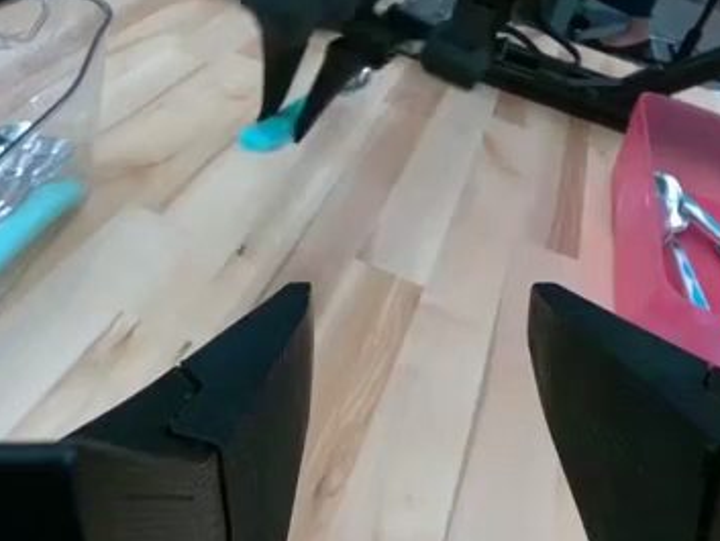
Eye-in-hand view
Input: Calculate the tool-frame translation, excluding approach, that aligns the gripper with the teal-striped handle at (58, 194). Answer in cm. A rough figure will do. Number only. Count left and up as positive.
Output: (+18, -7)
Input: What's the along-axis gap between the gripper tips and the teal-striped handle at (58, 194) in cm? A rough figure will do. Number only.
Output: 25
